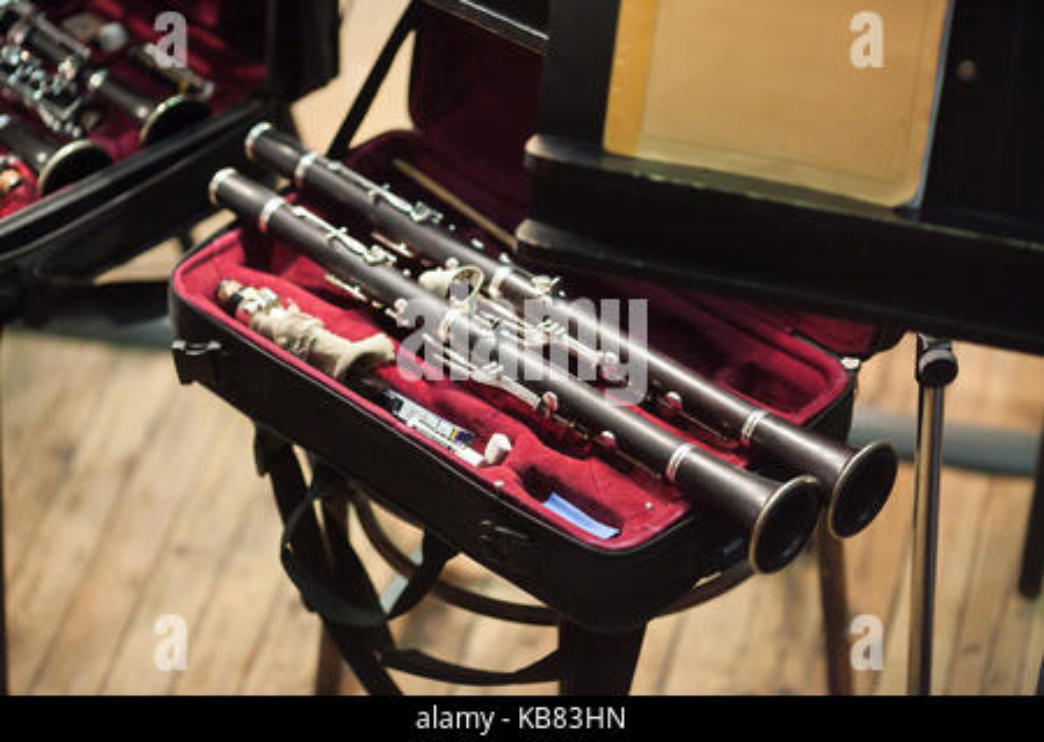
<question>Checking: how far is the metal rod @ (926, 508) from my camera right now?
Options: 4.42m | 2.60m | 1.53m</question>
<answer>1.53m</answer>
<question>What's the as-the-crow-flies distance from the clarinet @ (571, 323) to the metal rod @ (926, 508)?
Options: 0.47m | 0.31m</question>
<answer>0.31m</answer>
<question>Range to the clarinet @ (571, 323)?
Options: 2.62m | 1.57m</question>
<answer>1.57m</answer>
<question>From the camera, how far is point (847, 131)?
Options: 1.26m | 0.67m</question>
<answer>1.26m</answer>
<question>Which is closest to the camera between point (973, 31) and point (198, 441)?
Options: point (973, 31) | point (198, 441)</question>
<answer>point (973, 31)</answer>
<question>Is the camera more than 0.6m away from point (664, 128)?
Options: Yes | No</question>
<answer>Yes</answer>
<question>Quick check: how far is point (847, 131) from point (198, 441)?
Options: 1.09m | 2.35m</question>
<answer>1.09m</answer>
